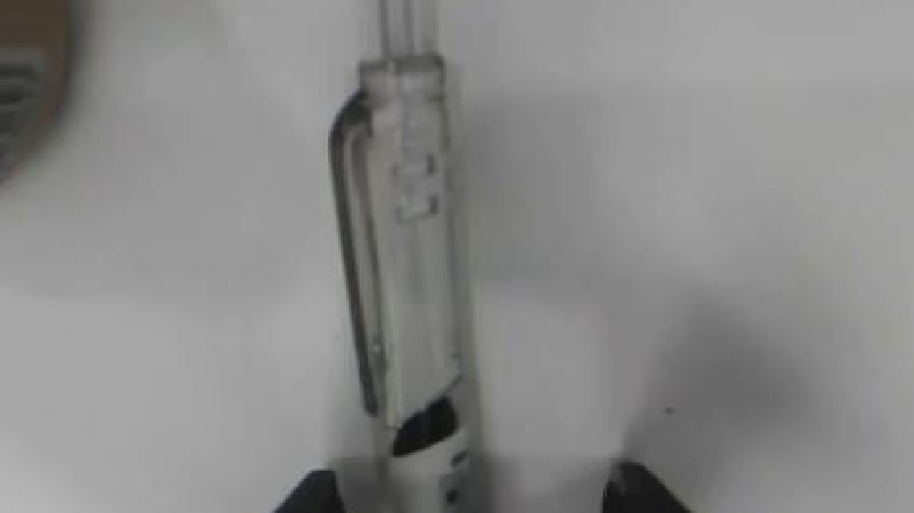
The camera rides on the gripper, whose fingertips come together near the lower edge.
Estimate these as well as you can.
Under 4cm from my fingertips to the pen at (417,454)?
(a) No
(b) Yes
b

